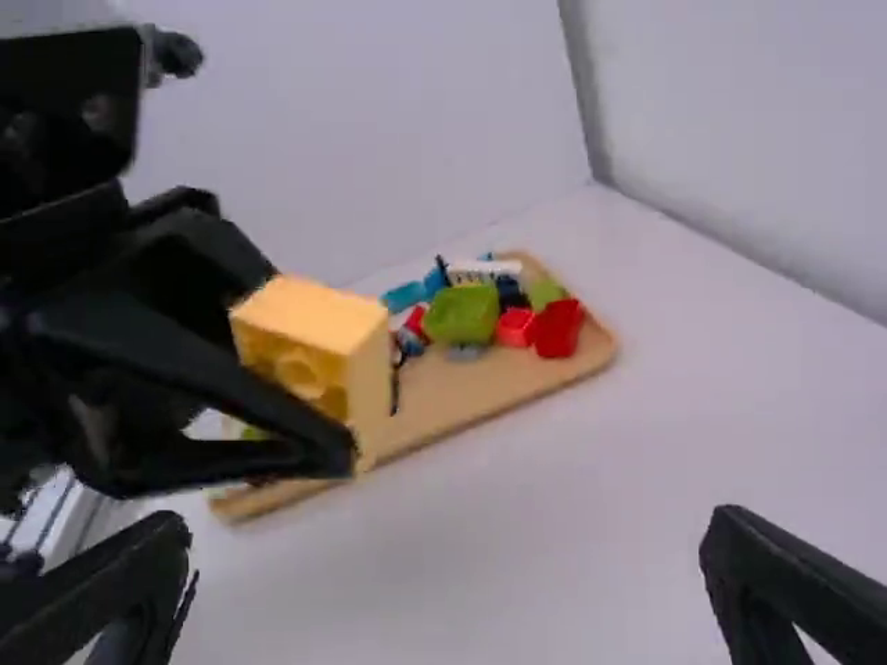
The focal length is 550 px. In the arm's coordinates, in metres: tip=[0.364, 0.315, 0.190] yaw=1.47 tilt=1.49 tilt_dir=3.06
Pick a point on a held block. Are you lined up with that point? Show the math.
Held block: at (316, 341)
Where the gripper would land, going straight down: below the picture
Error right in the picture ~ -0.023 m
Error up in the picture ~ 0.039 m
Picture right, in the arm's axes = (cos(yaw), sin(yaw)) = (cos(1.47), sin(1.47)) = (0.101, 0.995)
Picture up, in the arm's axes = (-sin(yaw), cos(yaw)) = (-0.995, 0.101)
Move = error right * picture right + error up * picture up = -0.023 * (0.101, 0.995) + 0.039 * (-0.995, 0.101) = (-0.041, -0.019) m
New position = tip + move = (0.364, 0.315) + (-0.041, -0.019) = (0.323, 0.296) m
Length of the move = sqrt((-0.041)**2 + (-0.019)**2) = 0.045 m
Lined up (within 0.02 m)? 0.045 >= 0.02, so no
